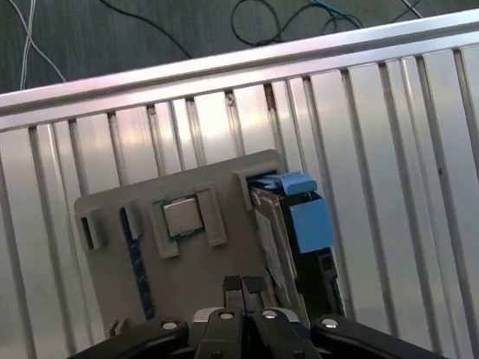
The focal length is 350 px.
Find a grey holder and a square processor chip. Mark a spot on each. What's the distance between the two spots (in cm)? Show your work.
Grey holder: at (190, 282), depth ≈ 33.3 cm
Square processor chip: at (181, 217), depth ≈ 32.5 cm
Offset across the image ≈ 6.4 cm
Depth offset = 33.3 − 32.5 = 0.8 cm
Straight-line distance = √(offset across the image² + depth offset²) = √(6.4² + 0.8²) = 6.4 cm
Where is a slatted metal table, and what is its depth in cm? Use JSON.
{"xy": [395, 164], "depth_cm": 35.0}
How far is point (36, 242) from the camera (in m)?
0.34
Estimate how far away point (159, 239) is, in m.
0.33
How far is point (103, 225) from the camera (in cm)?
32.9
